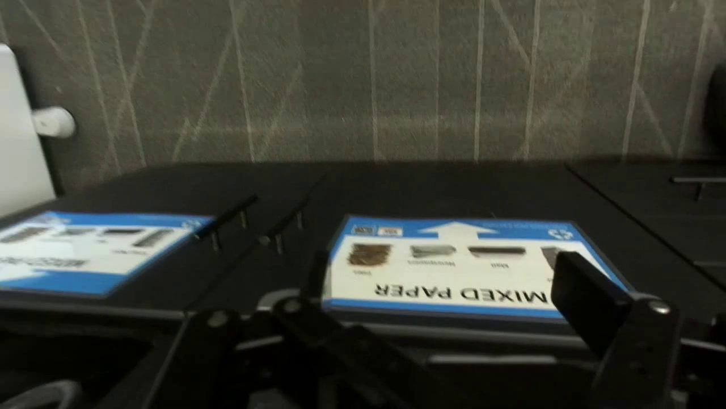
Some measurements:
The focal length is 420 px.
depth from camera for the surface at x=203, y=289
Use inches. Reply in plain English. Along the camera's viewing axis, the surface at x=203, y=289 is 15.5 in out.
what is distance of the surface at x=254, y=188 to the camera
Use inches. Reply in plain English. The camera is separated from the surface at x=254, y=188 by 29.4 in.
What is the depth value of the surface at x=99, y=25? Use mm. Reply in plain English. Measured from the camera, the surface at x=99, y=25 is 981 mm away.
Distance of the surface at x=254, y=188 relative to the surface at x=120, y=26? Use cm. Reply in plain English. The straight-line distance between the surface at x=120, y=26 and the surface at x=254, y=188 is 58.4 cm.
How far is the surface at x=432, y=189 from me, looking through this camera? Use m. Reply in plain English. The distance from the camera to the surface at x=432, y=189 is 0.695 m.
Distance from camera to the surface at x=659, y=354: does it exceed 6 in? Nope
